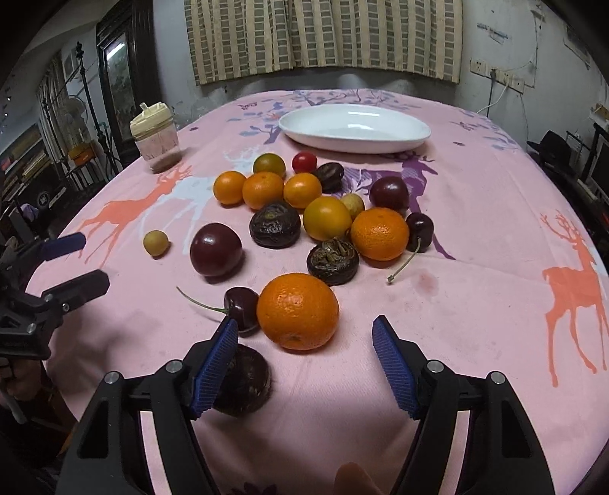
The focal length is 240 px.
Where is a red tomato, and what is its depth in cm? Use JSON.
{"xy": [303, 162], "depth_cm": 26.1}
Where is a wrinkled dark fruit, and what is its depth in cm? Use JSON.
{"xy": [244, 385], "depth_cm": 10.3}
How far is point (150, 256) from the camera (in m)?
0.203
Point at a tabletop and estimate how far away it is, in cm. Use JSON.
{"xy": [476, 236], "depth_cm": 18.2}
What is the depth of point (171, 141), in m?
0.328
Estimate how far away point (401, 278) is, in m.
0.160
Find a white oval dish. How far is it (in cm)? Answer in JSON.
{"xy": [354, 129], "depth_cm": 37.2}
